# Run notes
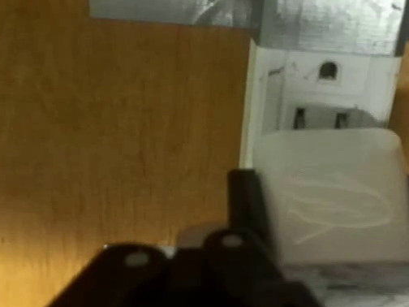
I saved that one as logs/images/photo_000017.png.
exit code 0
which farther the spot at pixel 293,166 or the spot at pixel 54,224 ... the spot at pixel 54,224
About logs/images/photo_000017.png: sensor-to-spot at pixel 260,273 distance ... 110 mm
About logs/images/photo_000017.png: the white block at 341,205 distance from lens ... 158 mm
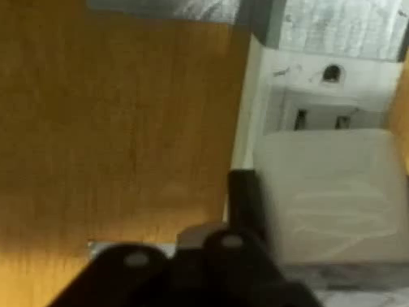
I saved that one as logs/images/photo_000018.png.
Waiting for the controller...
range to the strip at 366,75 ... 176 mm
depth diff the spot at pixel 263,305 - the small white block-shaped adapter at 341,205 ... -61 mm
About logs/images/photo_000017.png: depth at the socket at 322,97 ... 178 mm
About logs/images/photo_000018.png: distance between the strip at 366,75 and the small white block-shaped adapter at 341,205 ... 45 mm
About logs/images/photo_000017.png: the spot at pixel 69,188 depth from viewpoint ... 221 mm
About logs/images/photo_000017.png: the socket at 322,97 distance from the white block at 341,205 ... 37 mm
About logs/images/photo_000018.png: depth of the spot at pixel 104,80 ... 199 mm
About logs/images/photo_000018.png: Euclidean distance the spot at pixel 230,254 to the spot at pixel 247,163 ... 78 mm
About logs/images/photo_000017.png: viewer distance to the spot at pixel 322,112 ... 180 mm
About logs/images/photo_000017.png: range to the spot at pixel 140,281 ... 109 mm
